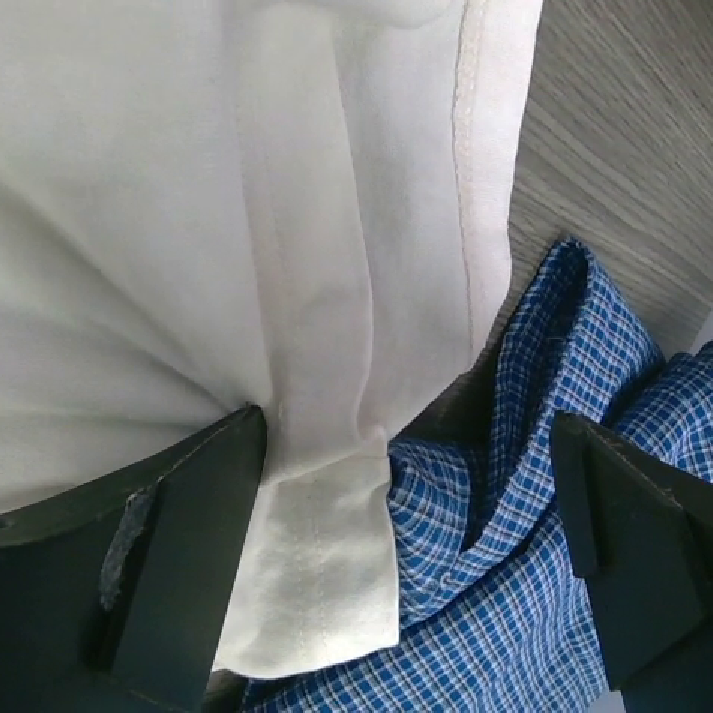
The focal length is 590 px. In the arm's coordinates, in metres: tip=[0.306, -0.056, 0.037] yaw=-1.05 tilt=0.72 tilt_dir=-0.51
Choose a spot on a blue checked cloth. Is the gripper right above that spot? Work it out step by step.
Blue checked cloth: pixel (497, 637)
Going straight down, the gripper lands at: (386, 408)
Error right in the image ≈ 0.026 m
Error up in the image ≈ -0.090 m
Image right, in the arm's axes = (cos(yaw), sin(yaw)) = (cos(-1.05), sin(-1.05)) = (0.498, -0.867)
Image up, in the arm's axes = (-sin(yaw), cos(yaw)) = (0.867, 0.498)
Move = error right × image right + error up × image up = 0.026 × (0.498, -0.867) + (-0.090) × (0.867, 0.498) = (-0.065, -0.067) m
Goal = tip + move = (0.306, -0.056) + (-0.065, -0.067) = (0.241, -0.123) m
Length of the move = √((-0.065)² + (-0.067)²) = 0.093 m
Lined up (within 0.02 m)? 0.093 ≥ 0.02, so no
